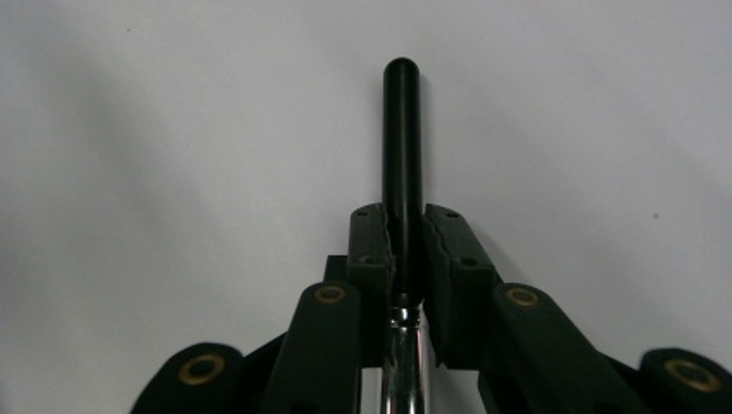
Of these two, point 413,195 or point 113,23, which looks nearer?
point 413,195

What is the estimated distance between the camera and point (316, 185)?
0.120m

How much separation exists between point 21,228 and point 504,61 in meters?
0.172

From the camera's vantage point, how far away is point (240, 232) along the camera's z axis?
0.386 feet

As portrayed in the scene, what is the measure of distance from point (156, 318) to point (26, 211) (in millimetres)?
62

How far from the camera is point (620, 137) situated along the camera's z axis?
117mm

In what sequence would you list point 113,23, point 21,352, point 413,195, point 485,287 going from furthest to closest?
point 113,23
point 21,352
point 413,195
point 485,287

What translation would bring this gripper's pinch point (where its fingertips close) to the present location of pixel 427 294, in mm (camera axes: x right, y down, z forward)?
(5, 11, -28)

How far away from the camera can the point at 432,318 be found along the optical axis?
0.081 meters

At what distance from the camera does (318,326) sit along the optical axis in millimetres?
61

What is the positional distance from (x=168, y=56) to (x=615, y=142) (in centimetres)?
15.7

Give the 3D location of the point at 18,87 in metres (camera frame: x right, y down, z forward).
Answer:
(-0.129, -0.045, 0.139)

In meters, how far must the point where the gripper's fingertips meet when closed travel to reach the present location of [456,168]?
0.029

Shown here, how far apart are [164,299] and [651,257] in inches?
5.65

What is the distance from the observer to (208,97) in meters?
0.132

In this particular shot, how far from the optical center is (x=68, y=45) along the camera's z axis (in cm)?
14.3

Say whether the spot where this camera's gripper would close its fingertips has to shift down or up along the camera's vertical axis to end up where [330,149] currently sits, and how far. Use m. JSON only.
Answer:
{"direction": "up", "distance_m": 0.028}

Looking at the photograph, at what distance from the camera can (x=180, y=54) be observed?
138mm

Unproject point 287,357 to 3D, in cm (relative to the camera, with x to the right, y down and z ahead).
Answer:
(-1.1, 2.2, 5.4)

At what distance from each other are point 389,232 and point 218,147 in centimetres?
7.1

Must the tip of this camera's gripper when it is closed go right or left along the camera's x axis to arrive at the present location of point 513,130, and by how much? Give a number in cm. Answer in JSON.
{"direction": "right", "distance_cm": 3.9}

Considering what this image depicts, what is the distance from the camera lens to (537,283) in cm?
10.7

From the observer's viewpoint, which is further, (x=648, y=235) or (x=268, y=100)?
(x=268, y=100)

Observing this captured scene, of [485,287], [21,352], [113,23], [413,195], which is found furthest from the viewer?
[113,23]

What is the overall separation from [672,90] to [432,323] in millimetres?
112

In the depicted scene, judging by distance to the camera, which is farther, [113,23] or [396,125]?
[113,23]

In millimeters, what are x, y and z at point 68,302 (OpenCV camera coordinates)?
(-92, 29, 115)
